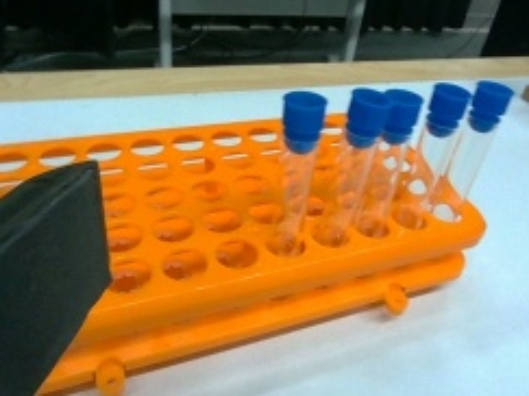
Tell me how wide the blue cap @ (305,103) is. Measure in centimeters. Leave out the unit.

1.5

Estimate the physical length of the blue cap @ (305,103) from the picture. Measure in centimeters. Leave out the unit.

2.3

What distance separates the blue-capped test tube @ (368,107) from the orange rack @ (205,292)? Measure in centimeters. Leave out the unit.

9.5

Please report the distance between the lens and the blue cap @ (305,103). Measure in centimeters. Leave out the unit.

17.6

